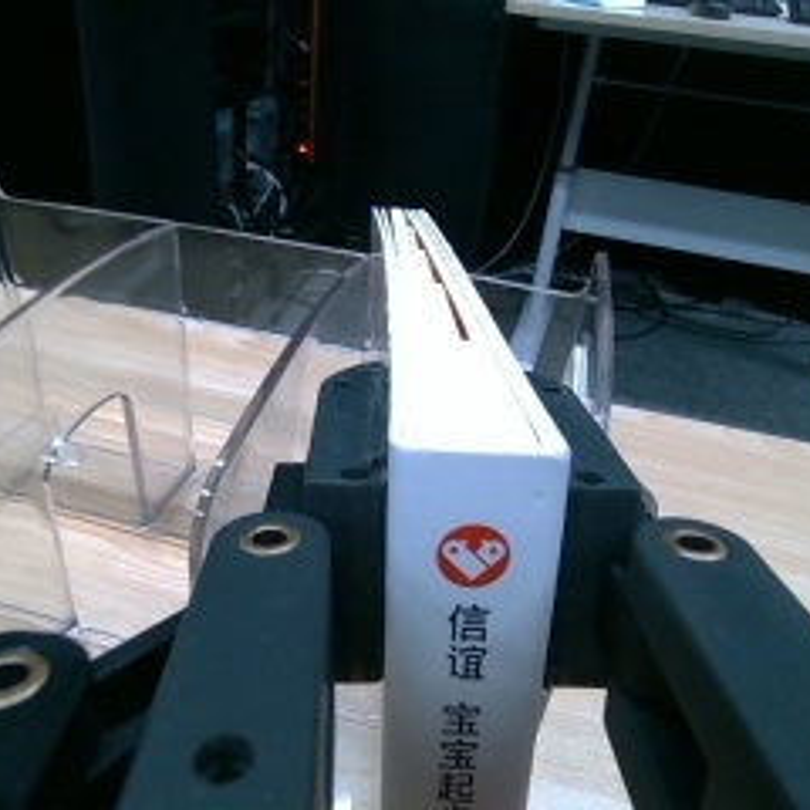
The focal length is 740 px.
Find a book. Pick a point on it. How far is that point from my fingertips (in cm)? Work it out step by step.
Where the fingertips would meet: pixel (438, 447), depth ≈ 11.2 cm
Book: pixel (460, 558), depth ≈ 7.5 cm
Ahead = object depth - fingertip depth = 7.5 - 11.2 = -3.7 cm
Right of the fingertips ≈ -0.1 cm
Down from the fingertips ≈ 0.9 cm
Total distance = √(ahead² + right² + down²) = √((-3.7)² + (-0.1)² + 0.9²) = 3.8 cm
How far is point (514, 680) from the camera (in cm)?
8.1
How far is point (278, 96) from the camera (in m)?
1.607
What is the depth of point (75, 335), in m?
0.235
